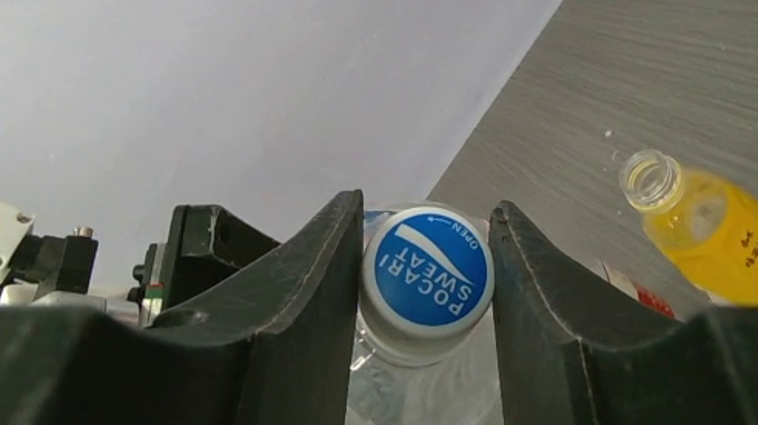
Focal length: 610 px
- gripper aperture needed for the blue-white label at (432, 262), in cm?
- 2.4 cm
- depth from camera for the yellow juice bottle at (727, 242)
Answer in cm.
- 30.3 cm
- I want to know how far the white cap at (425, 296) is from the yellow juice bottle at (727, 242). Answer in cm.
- 23.3 cm
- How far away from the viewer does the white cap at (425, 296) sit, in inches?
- 4.9 in
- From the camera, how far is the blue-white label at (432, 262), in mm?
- 129 mm
